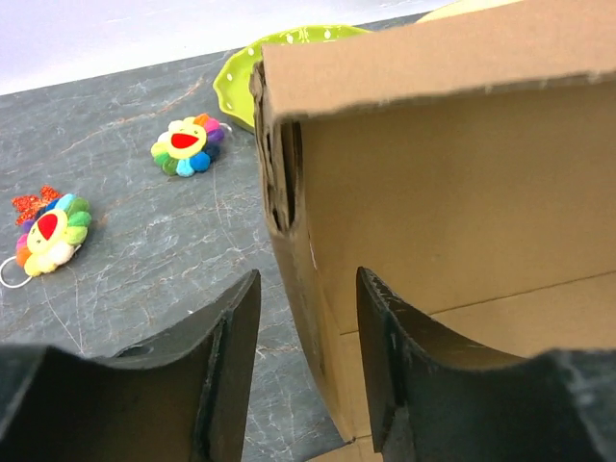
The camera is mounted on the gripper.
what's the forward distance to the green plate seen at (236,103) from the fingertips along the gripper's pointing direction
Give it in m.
0.271
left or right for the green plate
left
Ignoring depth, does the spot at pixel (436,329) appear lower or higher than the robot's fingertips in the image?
lower
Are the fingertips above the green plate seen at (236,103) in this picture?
no
